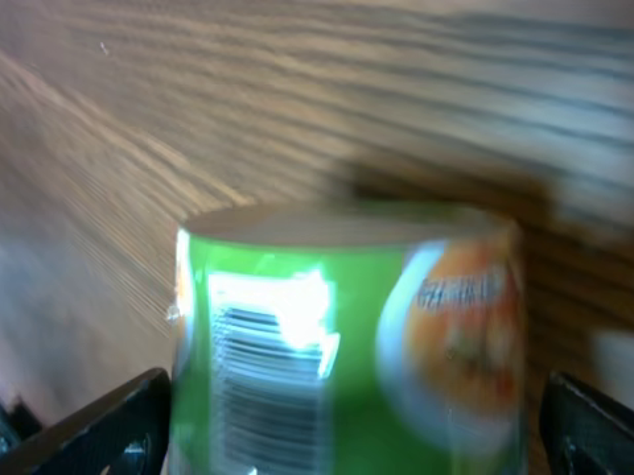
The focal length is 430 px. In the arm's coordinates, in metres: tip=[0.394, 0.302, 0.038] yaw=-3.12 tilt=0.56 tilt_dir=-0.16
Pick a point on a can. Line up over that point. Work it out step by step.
Can: at (349, 368)
Going straight down, the gripper lands at: (433, 308)
Gap right in the image ≈ 0.010 m (as if seen from straight overhead; perspective puts the point's pixel left of the landing spot)
Gap up in the image ≈ 0.021 m (as if seen from straight overhead; perspective puts the point's pixel below the landing spot)
Image right, in the arm's axes = (cos(yaw), sin(yaw)) = (cos(-3.12), sin(-3.12)) = (-1.000, -0.022)
Image up, in the arm's axes = (-sin(yaw), cos(yaw)) = (0.022, -1.000)
Move = gap right × image right + gap up × image up = 0.010 × (-1.000, -0.022) + 0.021 × (0.022, -1.000) = (-0.010, -0.021) m
Goal = tip + move = (0.394, 0.302) + (-0.010, -0.021) = (0.384, 0.281) m
Length of the move = √((-0.010)² + (-0.021)²) = 0.023 m
Lined up already (within 0.02 m)? 0.023 ≥ 0.02, so no
